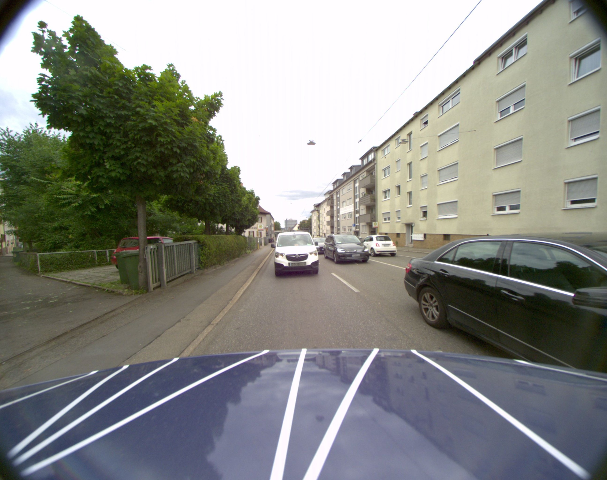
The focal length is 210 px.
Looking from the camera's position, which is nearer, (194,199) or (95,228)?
(194,199)

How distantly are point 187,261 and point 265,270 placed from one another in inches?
162

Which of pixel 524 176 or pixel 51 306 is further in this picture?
pixel 524 176

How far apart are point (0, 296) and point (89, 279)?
2.02 metres

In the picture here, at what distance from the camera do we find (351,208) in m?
42.0

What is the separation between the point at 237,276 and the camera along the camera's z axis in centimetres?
902

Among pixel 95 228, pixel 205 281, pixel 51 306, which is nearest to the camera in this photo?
pixel 51 306

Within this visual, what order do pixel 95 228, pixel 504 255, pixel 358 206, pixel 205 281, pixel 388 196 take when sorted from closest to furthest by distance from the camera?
pixel 504 255 → pixel 205 281 → pixel 95 228 → pixel 388 196 → pixel 358 206

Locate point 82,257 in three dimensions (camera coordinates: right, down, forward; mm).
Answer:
(-12441, 874, 11927)

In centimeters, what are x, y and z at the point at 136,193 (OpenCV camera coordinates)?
(-394, -113, 498)

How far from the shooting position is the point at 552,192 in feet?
35.0

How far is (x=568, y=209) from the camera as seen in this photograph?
395 inches

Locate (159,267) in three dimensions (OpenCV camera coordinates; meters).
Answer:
(-3.91, 0.67, 5.75)

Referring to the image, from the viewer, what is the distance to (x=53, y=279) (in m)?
9.00

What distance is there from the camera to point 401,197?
24124 mm

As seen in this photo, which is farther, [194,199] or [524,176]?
[524,176]

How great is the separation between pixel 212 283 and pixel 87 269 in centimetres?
991

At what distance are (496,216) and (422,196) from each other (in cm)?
754

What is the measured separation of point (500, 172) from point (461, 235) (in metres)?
4.89

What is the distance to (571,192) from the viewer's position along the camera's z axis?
10078 millimetres

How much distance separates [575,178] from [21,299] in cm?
2165

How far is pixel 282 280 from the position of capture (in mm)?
8327

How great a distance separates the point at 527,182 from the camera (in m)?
11.8
